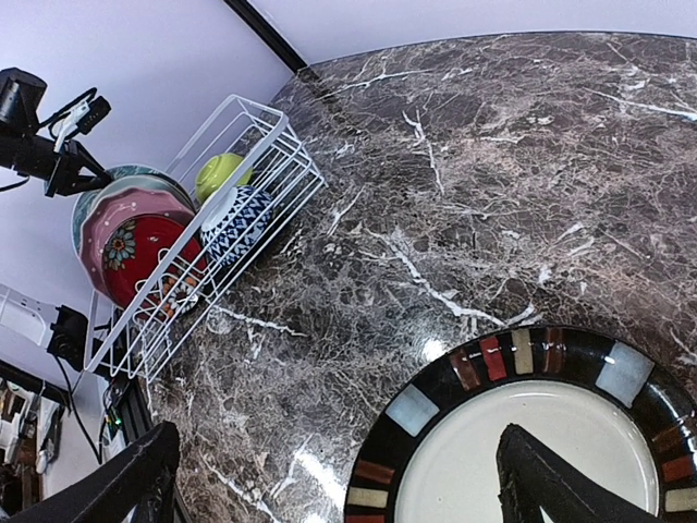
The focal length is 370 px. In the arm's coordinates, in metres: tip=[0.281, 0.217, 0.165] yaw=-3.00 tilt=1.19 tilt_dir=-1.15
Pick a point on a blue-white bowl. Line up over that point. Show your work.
Blue-white bowl: at (221, 229)
Spot straight below the gripper: (480, 471)
Offset right in the picture ≈ -0.234 m
Offset up in the picture ≈ 0.276 m
Picture right, in the arm's axes = (cos(yaw), sin(yaw)) = (cos(-3.00), sin(-3.00)) = (-0.990, -0.141)
Picture up, in the arm's axes = (-sin(yaw), cos(yaw)) = (0.141, -0.990)
Move = offset right × picture right + offset up × picture up = -0.234 × (-0.990, -0.141) + 0.276 × (0.141, -0.990) = (0.271, -0.240) m
New position = tip + move = (0.281, 0.217) + (0.271, -0.240) = (0.552, -0.023) m
Length of the move = √(0.271² + (-0.240)²) = 0.362 m
Lined up before moving (within 0.02 m)? 0.362 ≥ 0.02, so no
